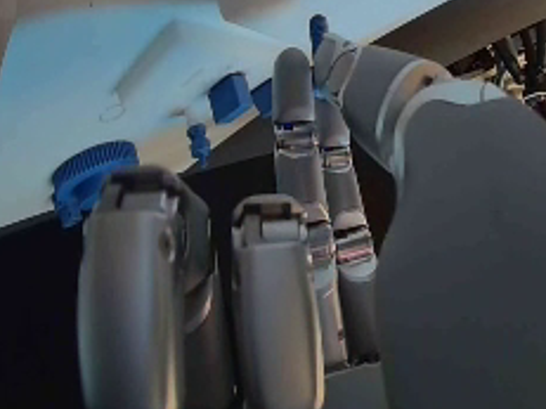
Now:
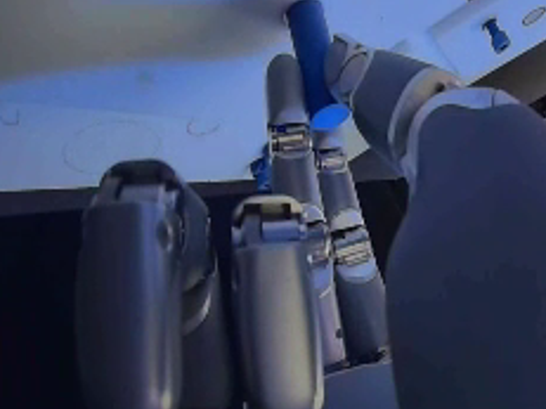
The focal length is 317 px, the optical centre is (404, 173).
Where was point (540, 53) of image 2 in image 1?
[451, 11]
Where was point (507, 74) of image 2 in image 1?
[407, 37]
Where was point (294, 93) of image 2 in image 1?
moved
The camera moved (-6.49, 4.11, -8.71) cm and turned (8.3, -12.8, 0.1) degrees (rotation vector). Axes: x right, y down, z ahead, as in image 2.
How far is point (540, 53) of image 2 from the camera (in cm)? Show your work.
Match in image 1: (451, 11)
Lens distortion: too large to triangulate
Estimated depth ≈ 39.1 cm
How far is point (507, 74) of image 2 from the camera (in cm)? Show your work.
Match in image 1: (407, 37)
Lens distortion: too large to triangulate
Estimated depth ≈ 41.4 cm
